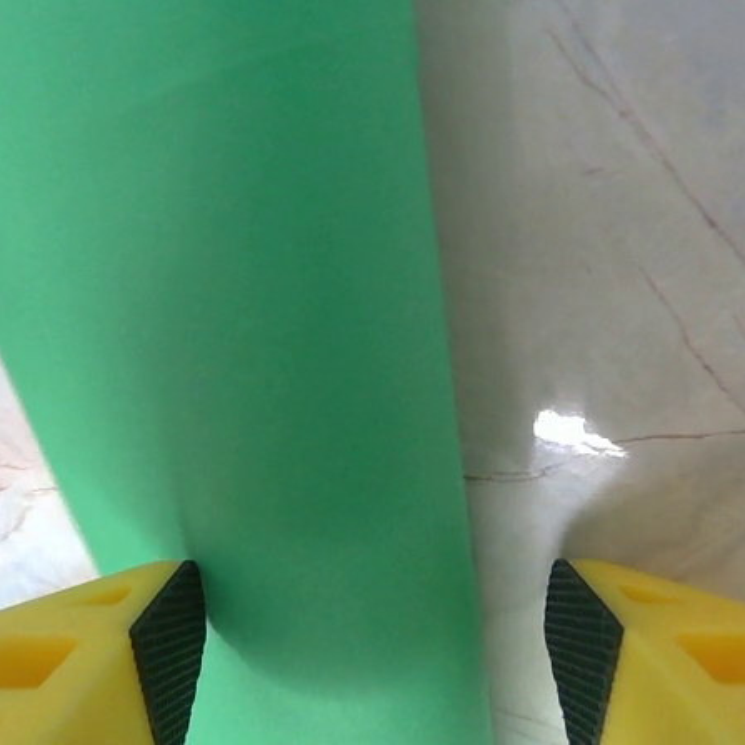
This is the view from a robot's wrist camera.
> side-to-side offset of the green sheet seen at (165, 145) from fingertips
Looks like 0.028 meters to the left.
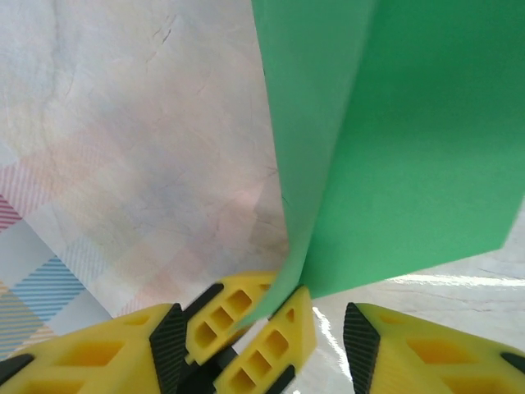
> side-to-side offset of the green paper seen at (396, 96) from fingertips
Looks like 0.045 meters to the right.
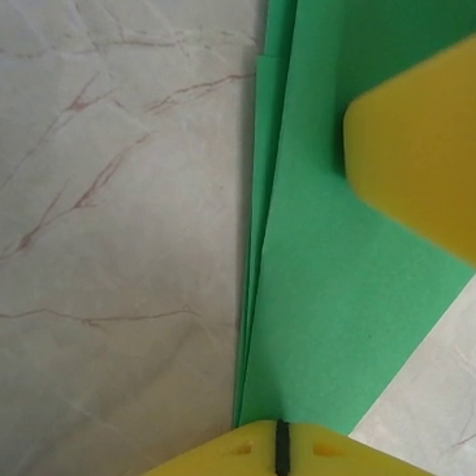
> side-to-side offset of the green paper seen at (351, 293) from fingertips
Looks like 0.013 meters to the right.
